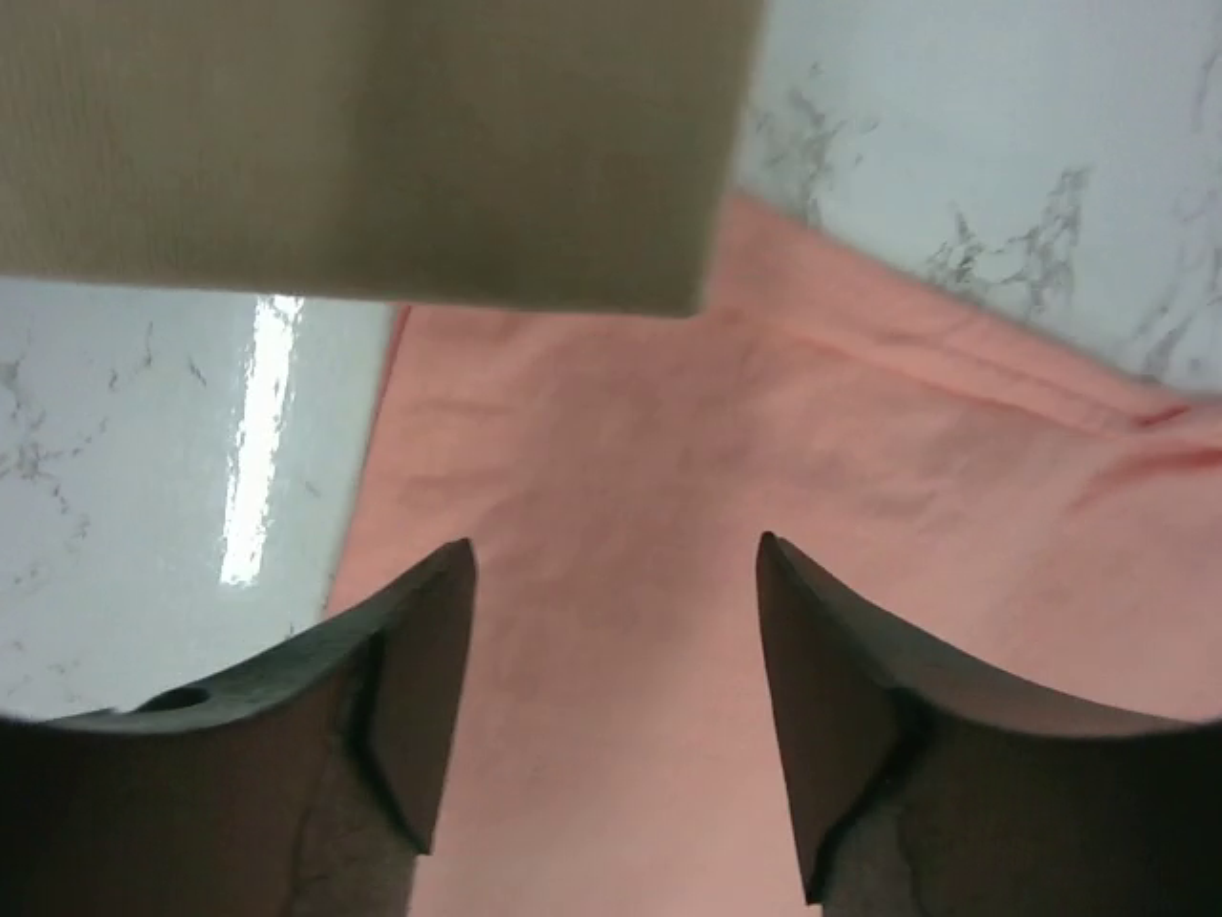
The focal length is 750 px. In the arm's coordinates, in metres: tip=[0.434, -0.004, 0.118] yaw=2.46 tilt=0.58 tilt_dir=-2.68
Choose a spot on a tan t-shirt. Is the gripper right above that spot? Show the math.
Tan t-shirt: pixel (365, 134)
Going straight down, the gripper lands at: (533, 412)
Error right in the image: about -0.036 m
Error up in the image: about 0.075 m
Image right, in the arm's axes = (cos(yaw), sin(yaw)) = (cos(2.46), sin(2.46)) = (-0.777, 0.630)
Image up, in the arm's axes = (-sin(yaw), cos(yaw)) = (-0.630, -0.777)
Move = error right * image right + error up * image up = -0.036 * (-0.777, 0.630) + 0.075 * (-0.630, -0.777) = (-0.019, -0.081) m
New position = tip + move = (0.434, -0.004) + (-0.019, -0.081) = (0.415, -0.085) m
Length of the move = sqrt((-0.019)^2 + (-0.081)^2) = 0.083 m
Lined up (within 0.02 m)? 0.083 >= 0.02, so no
